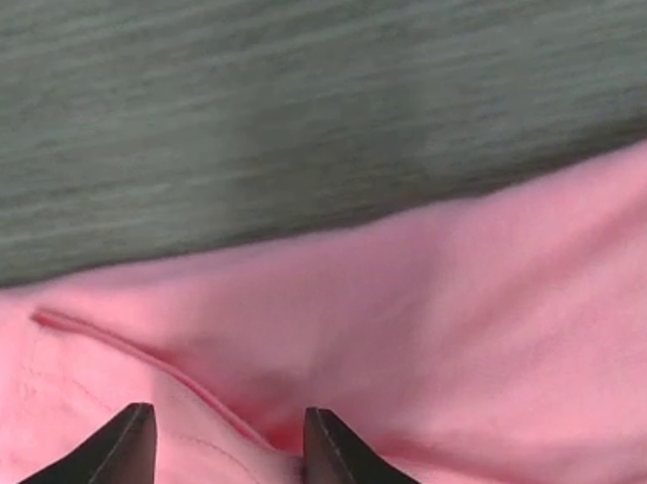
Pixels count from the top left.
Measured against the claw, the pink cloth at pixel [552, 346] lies right.
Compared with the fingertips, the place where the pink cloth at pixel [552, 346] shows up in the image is higher.
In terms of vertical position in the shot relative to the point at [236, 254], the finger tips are further down.
